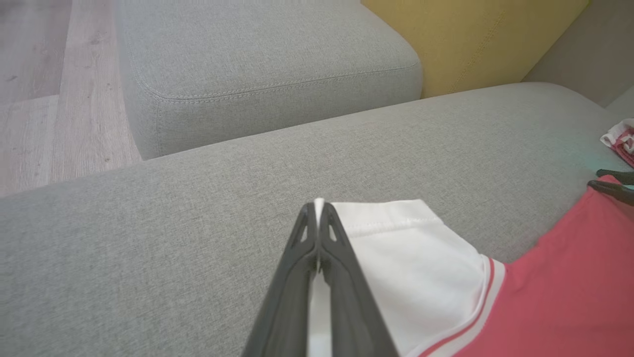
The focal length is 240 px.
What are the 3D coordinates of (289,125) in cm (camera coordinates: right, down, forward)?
(-4.4, -10.4, 39.4)

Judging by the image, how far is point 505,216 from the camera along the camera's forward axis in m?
0.216

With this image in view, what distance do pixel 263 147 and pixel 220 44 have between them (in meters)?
0.228

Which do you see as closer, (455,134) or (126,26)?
(455,134)

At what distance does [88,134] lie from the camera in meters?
0.656

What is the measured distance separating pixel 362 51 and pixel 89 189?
44.4 centimetres

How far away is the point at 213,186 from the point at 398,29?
61.3cm

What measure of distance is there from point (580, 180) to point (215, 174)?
0.401m

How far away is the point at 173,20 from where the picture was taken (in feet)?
1.253

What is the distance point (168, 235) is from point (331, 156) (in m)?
0.154

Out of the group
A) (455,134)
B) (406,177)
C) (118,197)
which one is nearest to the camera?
(118,197)

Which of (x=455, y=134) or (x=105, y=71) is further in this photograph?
(x=105, y=71)

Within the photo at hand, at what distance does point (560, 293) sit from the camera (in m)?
0.172

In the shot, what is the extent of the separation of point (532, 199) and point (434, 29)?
1.488ft

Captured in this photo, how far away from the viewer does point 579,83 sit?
1.800ft

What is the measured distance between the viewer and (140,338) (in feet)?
0.434

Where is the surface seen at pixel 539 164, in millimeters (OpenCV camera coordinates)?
(260, -29, 272)

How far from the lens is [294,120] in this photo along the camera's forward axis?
1.294ft

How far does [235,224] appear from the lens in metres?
0.181

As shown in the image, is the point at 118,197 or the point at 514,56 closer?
the point at 118,197

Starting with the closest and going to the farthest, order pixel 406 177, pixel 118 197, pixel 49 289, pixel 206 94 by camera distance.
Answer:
pixel 49 289
pixel 118 197
pixel 406 177
pixel 206 94

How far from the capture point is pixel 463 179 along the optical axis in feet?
0.782

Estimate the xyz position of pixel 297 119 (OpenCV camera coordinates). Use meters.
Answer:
(-0.031, -0.114, 0.397)
